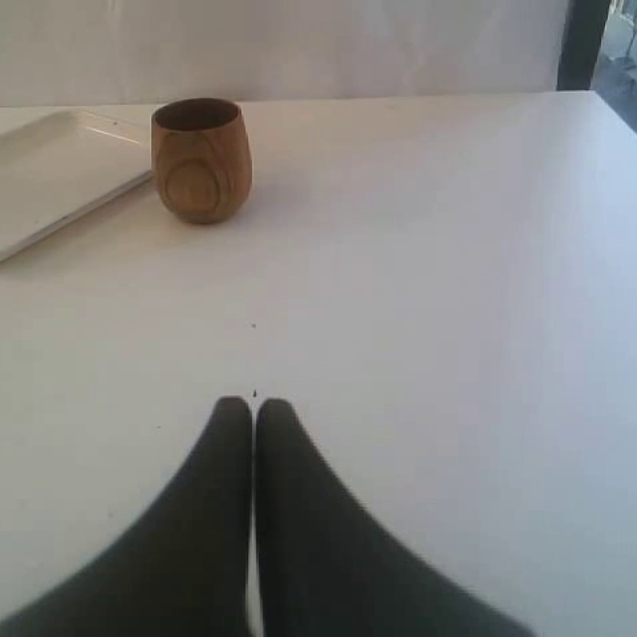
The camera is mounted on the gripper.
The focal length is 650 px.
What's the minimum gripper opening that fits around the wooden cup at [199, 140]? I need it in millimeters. 69
